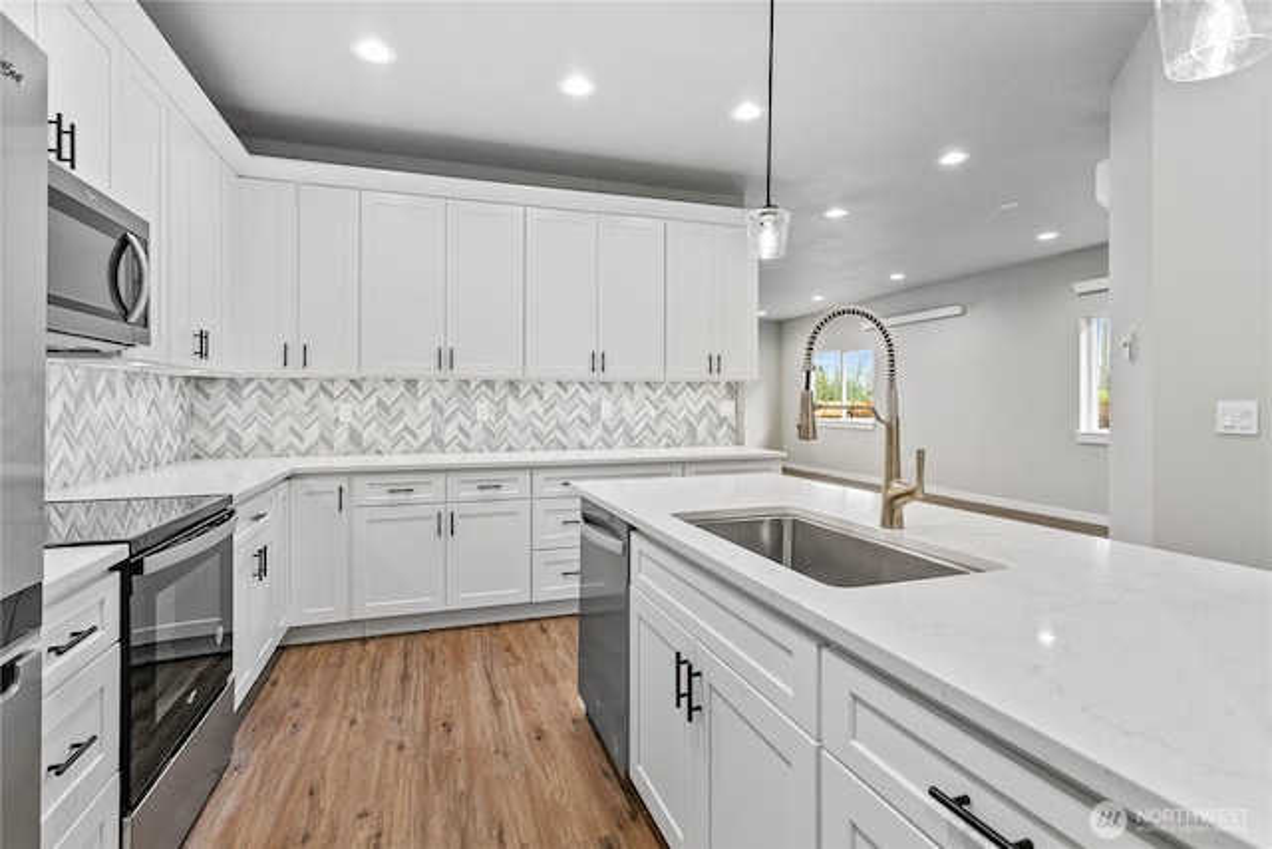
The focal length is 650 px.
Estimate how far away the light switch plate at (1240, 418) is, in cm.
240.8
